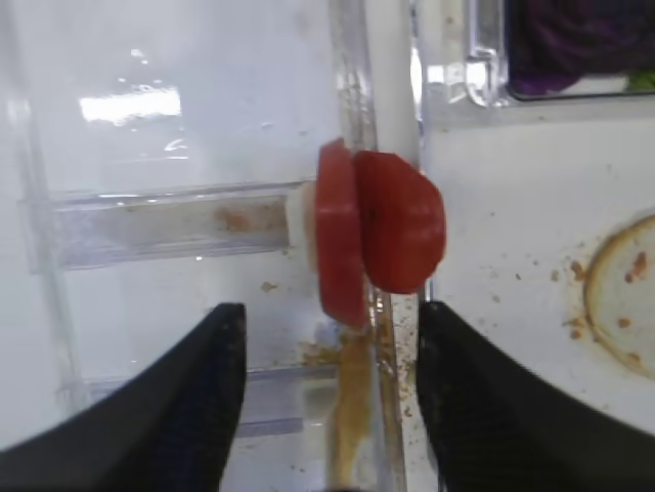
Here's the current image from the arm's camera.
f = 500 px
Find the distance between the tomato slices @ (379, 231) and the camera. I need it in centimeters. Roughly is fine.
20 cm
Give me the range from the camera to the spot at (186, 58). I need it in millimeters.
252 mm
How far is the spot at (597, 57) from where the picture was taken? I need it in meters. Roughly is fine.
0.24 m
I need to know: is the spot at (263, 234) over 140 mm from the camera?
yes
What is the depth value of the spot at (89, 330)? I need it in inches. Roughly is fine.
11 in
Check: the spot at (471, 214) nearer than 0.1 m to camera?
no
